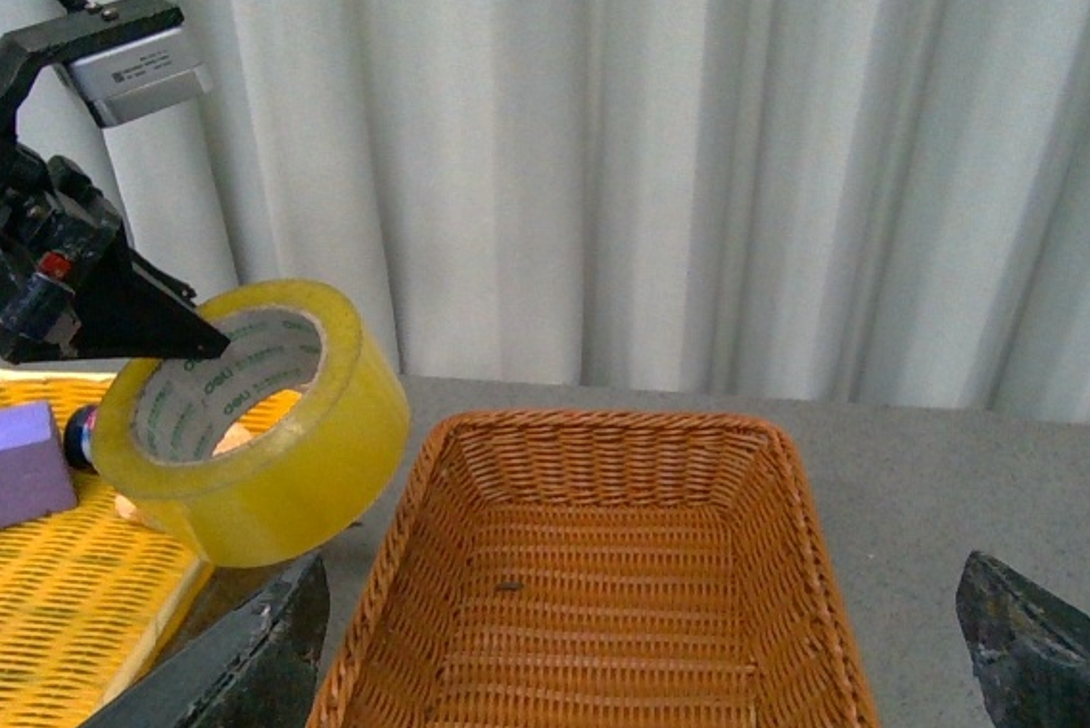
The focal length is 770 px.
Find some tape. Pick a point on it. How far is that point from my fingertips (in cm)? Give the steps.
Where the fingertips would meet: pixel (625, 571), depth: about 10.0 cm
Tape: pixel (260, 504), depth: about 27.6 cm
Forward = object depth - fingertip depth = 27.6 - 10.0 = 17.6 cm
Right of the fingertips: about -11.8 cm
Down from the fingertips: about 1.5 cm
Straight-line distance = sqrt(forward^2 + right^2 + down^2) = sqrt(17.6^2 + (-11.8)^2 + 1.5^2) = 21.2 cm
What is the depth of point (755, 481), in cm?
50.8
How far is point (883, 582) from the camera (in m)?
0.482
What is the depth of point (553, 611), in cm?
44.9
